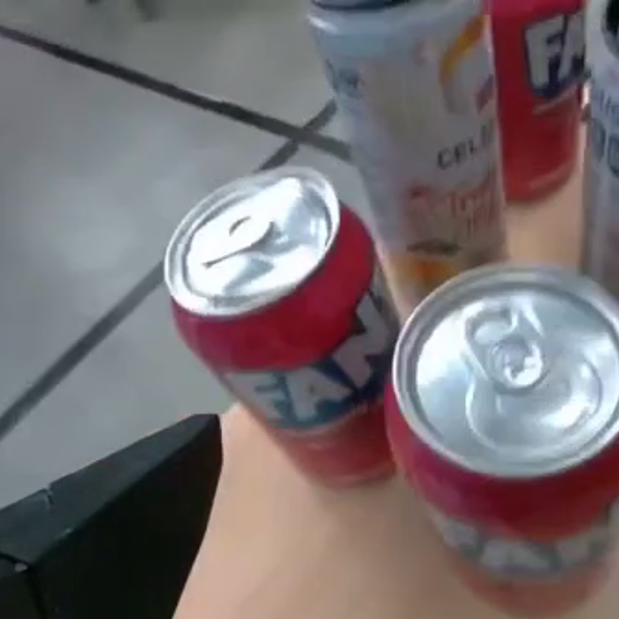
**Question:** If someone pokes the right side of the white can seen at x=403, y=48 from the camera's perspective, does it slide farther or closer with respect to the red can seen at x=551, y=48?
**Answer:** farther

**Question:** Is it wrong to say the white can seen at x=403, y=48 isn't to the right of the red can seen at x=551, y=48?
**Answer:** no

